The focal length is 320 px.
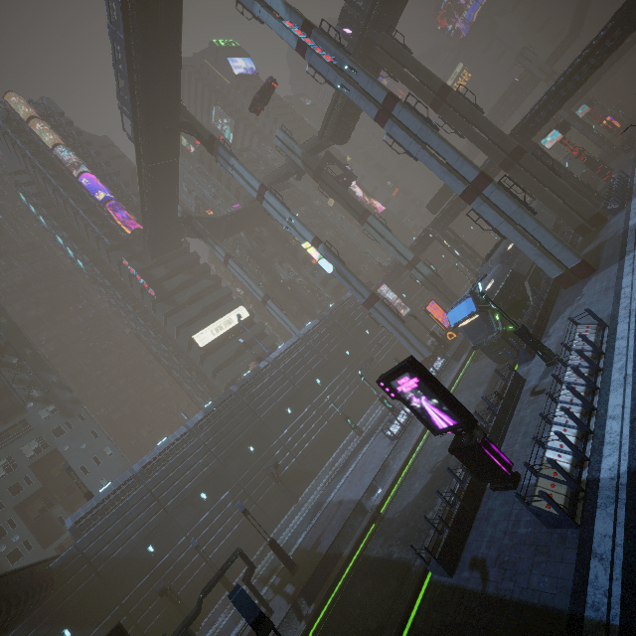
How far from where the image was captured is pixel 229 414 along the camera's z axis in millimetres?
35250

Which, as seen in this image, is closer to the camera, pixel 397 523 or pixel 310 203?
pixel 397 523

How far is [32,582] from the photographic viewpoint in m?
21.3

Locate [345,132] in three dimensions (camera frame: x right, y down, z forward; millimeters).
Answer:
(3577, -24260, 41625)

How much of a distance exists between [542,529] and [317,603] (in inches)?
501

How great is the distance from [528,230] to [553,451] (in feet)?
56.0

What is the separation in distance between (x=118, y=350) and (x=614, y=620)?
269 ft

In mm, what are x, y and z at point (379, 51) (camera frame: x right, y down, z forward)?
(6081, -26548, 31641)

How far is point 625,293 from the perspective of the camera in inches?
645

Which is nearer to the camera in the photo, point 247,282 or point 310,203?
point 247,282

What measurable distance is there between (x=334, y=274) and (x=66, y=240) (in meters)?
51.1

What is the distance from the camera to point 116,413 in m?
63.7

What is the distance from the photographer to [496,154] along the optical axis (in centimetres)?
2991

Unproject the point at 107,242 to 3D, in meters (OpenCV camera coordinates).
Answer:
(-33.44, -11.94, 50.59)

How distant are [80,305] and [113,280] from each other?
20653mm

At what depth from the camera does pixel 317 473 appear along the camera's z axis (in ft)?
117

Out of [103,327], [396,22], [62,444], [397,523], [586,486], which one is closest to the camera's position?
[586,486]

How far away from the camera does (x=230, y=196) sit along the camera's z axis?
70188 mm

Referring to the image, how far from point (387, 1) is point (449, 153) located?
20.9m

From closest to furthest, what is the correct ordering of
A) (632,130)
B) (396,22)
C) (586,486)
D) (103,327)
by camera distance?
(586,486)
(396,22)
(632,130)
(103,327)

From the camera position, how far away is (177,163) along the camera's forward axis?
42.8m

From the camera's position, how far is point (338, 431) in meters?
39.2
